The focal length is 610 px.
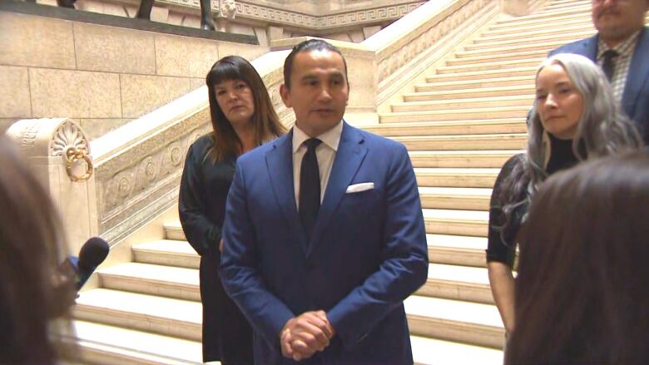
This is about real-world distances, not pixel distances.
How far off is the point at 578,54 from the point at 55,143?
4153 mm

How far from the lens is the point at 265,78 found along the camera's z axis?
6.91m

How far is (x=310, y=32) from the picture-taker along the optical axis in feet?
55.3

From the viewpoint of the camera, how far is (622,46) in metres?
2.20

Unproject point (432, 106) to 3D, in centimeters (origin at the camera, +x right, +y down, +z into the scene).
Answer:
(142, -101, 799)

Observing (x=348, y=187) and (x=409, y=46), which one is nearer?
(x=348, y=187)

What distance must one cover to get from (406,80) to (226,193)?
6.61 m

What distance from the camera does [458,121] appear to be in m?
7.08

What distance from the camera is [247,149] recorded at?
297cm

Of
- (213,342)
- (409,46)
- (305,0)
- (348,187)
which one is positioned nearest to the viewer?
(348,187)

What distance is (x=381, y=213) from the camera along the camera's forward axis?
6.82 feet

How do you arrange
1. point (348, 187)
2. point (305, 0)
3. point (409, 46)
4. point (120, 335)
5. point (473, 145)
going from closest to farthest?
point (348, 187)
point (120, 335)
point (473, 145)
point (409, 46)
point (305, 0)

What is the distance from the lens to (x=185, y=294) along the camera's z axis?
4957mm

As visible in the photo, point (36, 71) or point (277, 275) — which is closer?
point (277, 275)

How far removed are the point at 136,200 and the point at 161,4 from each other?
8.07 metres

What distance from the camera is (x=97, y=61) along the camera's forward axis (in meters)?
7.03

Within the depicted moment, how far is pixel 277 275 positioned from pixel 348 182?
0.40m

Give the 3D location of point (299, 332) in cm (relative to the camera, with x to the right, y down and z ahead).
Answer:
(-8, 47, 191)

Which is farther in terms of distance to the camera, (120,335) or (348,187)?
(120,335)

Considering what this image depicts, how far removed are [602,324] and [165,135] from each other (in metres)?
5.60

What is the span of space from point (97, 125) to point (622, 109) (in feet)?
20.3

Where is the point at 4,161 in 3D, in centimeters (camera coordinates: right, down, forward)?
(-38, -2, 73)

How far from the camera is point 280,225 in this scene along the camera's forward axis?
2.07 meters
